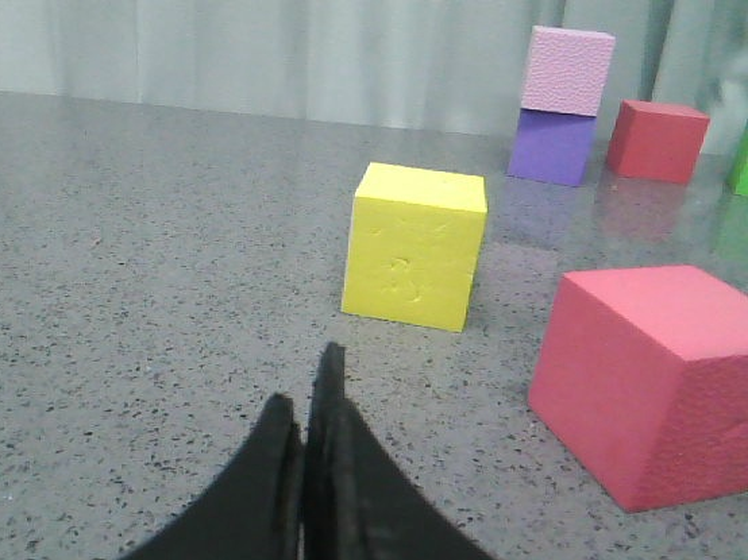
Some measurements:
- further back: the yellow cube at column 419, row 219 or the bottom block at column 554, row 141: the bottom block
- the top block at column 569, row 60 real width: 2.4 inches
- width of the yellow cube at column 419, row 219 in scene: 2.3 inches
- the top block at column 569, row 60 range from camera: 20.8 inches
